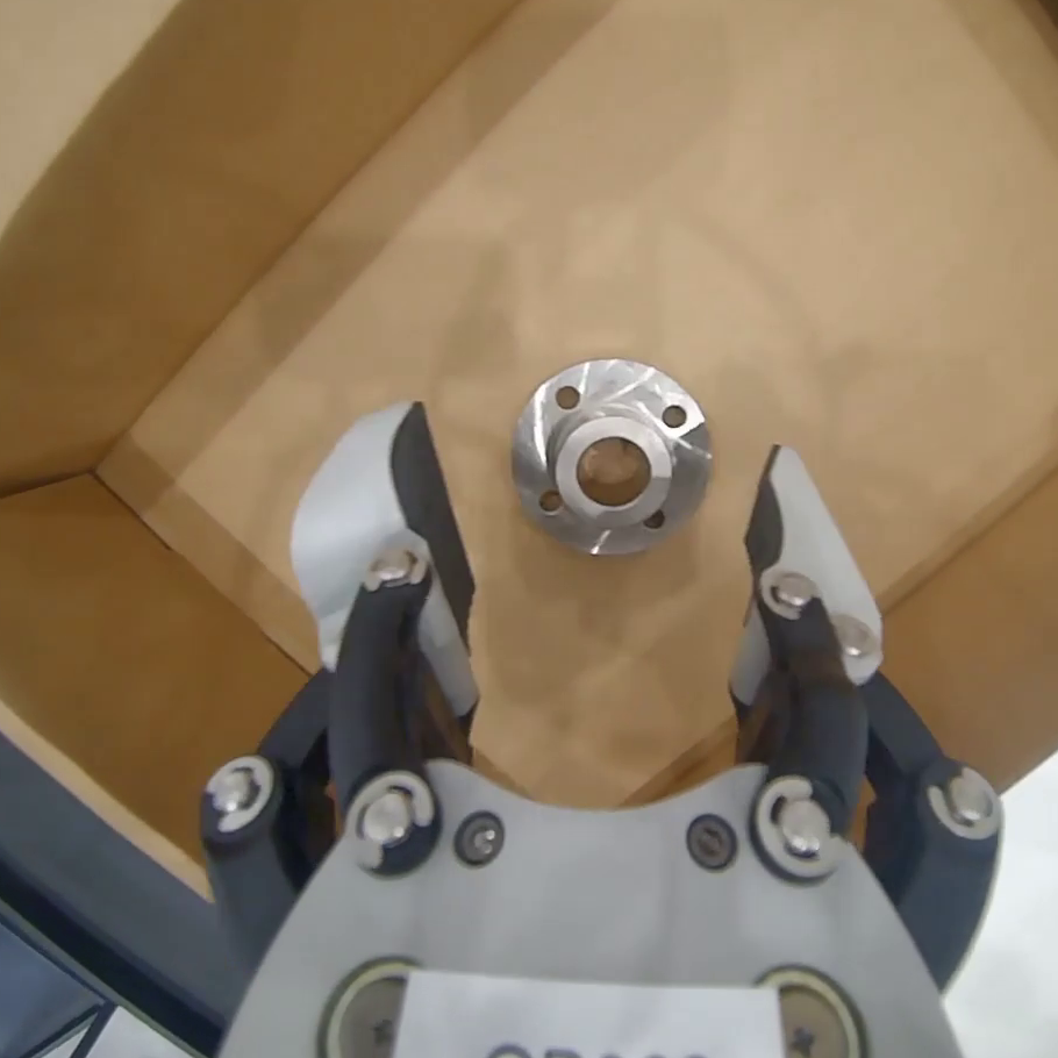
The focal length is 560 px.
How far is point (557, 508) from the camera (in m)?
0.165
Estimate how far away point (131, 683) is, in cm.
12.1
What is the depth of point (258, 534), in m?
0.165
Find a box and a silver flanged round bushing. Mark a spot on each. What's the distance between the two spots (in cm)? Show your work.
Box: at (219, 149), depth ≈ 10.6 cm
Silver flanged round bushing: at (610, 451), depth ≈ 16.2 cm
Offset across the image ≈ 10.0 cm
Depth offset = 16.2 − 10.6 = 5.6 cm
Total distance = √(offset across the image² + depth offset²) = √(10.0² + 5.6²) = 11.5 cm
